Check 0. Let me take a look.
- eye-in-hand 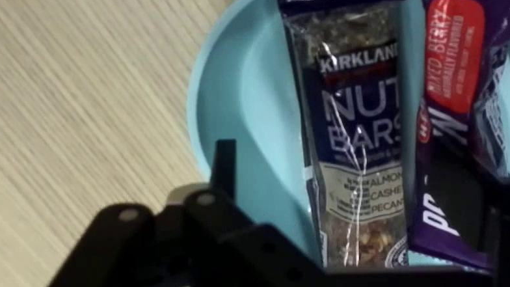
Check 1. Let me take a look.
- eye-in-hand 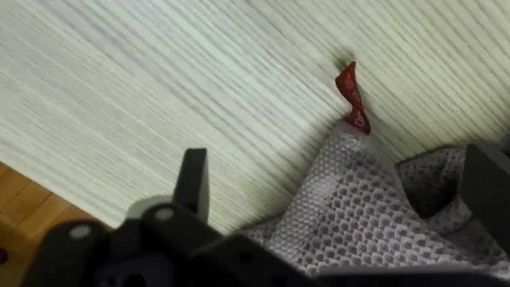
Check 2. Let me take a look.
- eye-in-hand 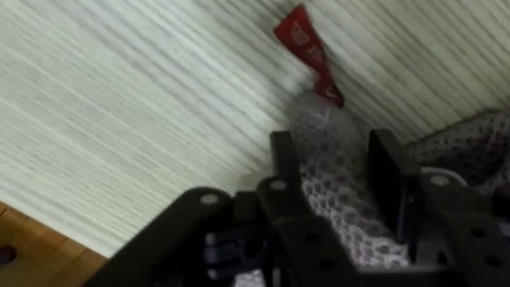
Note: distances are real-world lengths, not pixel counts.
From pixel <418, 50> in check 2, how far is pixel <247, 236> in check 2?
About 102 mm
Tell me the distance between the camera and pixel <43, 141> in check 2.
About 209 mm
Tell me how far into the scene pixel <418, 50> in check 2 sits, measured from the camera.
About 178 mm
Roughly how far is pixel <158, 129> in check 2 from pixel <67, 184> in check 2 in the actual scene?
About 57 mm
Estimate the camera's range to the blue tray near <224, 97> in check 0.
About 208 mm
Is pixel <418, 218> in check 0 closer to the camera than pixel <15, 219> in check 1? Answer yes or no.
Yes
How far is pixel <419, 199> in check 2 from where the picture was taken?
About 127 mm
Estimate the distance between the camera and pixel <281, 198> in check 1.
About 289 mm
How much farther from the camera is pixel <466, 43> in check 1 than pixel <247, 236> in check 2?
107 mm
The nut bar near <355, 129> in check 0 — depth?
About 174 mm
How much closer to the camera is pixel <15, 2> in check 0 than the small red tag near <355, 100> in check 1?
40 mm
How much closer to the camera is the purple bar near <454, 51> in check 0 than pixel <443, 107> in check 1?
106 mm
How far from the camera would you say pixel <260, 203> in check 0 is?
About 225 mm
